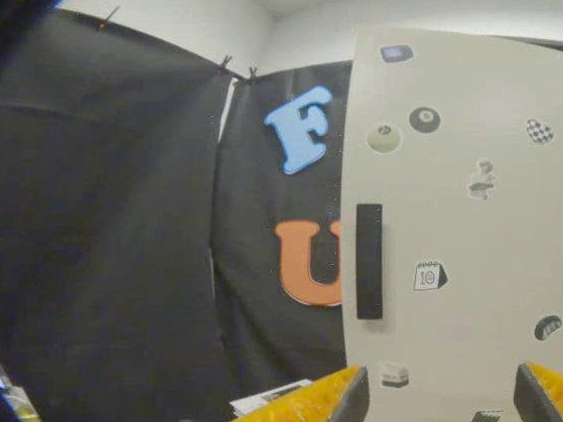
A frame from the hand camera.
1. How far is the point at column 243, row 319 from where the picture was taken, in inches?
Approx. 43.4 in
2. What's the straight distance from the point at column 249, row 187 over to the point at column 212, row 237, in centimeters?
Approx. 24.4 cm
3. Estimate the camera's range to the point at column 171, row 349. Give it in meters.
Approx. 0.976 m
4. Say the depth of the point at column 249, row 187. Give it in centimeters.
Approx. 117.5 cm
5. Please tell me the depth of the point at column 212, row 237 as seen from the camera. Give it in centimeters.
Approx. 119.2 cm
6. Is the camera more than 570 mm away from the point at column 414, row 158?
No
